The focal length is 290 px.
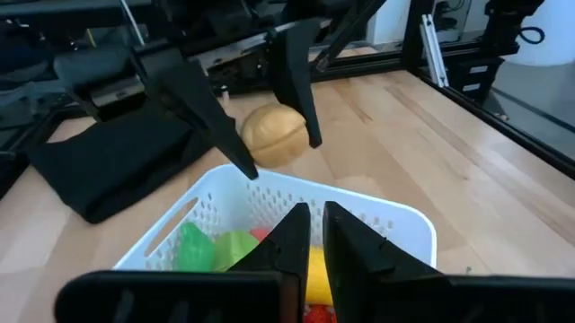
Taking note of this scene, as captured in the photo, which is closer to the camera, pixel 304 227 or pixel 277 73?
pixel 304 227

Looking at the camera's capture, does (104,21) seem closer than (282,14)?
No

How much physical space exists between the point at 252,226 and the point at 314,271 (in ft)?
0.306

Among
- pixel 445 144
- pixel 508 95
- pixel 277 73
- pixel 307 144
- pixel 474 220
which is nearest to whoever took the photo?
pixel 307 144

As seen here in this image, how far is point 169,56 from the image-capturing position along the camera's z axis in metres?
0.159

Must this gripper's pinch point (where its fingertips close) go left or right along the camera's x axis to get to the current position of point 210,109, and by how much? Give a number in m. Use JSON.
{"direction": "left", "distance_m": 0.056}

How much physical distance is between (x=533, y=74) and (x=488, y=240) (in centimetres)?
332.3

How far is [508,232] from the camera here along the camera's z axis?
296mm

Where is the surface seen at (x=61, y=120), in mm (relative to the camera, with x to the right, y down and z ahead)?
(-428, -83, 538)

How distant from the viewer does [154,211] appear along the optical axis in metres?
0.348

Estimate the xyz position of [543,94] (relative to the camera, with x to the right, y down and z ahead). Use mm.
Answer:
(2083, -578, 2370)

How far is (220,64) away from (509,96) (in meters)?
2.952

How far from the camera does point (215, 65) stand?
0.188 m

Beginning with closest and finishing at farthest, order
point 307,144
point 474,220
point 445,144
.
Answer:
point 307,144 → point 474,220 → point 445,144

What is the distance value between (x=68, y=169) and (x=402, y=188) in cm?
44.6

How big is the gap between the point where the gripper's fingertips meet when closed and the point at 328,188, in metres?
0.131

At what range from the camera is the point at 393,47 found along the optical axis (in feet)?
2.266

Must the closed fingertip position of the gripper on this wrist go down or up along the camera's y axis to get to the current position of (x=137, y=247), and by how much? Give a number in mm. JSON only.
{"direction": "down", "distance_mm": 41}

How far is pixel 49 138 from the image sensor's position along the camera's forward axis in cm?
49.2

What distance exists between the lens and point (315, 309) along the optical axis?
0.224 m

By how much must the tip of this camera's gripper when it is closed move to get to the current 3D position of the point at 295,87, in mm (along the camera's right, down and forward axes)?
(-7, -69, 79)

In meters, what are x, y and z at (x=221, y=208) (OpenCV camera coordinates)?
(-0.066, 0.042, 0.281)

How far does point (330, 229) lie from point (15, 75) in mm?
3405

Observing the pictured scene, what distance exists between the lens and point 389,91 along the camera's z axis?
0.572 metres

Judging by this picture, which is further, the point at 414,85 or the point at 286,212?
the point at 414,85

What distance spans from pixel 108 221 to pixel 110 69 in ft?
0.841

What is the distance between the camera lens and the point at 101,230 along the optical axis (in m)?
0.328
